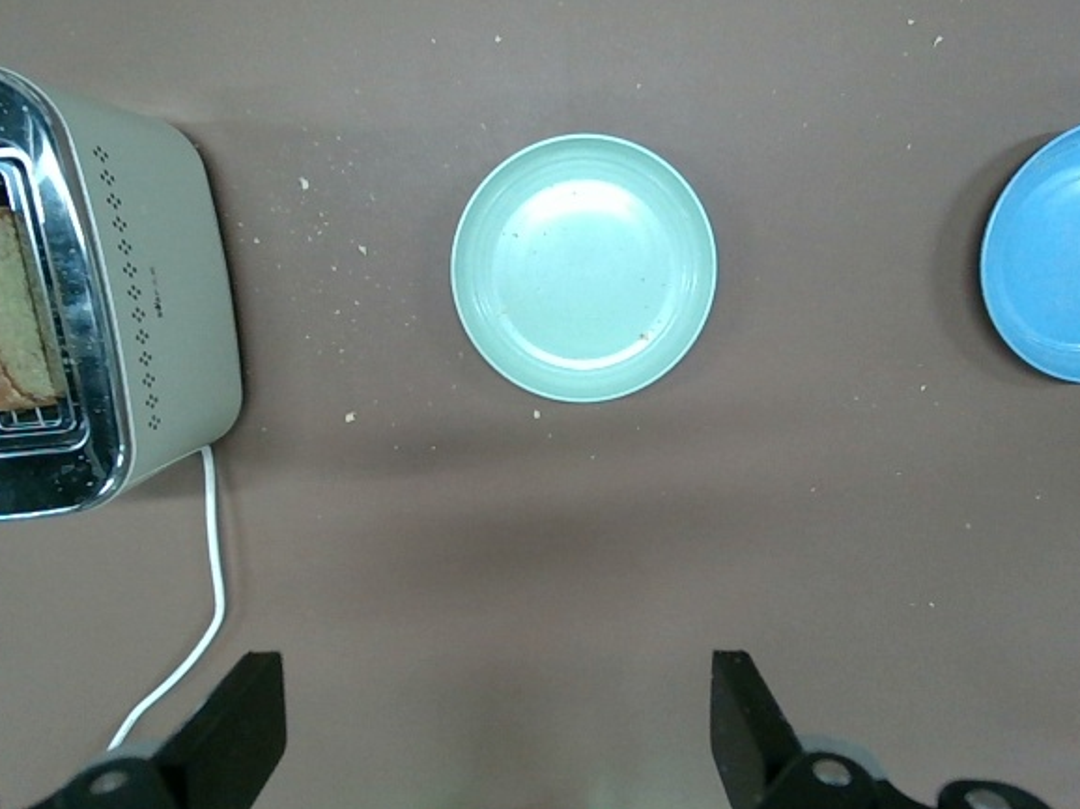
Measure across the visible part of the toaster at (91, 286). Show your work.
Physical span ≈ 23.7 cm
Endpoints: (91, 101), (91, 507)
Span in the image = 507 − 101 = 406 px
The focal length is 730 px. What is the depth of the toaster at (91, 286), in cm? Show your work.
Depth = focal length × physical span / span in the image = 730 × 23.7 / 406 = 42.6 cm
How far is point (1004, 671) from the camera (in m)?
0.632
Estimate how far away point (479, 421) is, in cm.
58.8
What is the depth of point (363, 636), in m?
0.626
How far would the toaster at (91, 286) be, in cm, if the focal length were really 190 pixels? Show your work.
Depth = focal length × physical span / span in the image = 190 × 23.7 / 406 = 11.1 cm
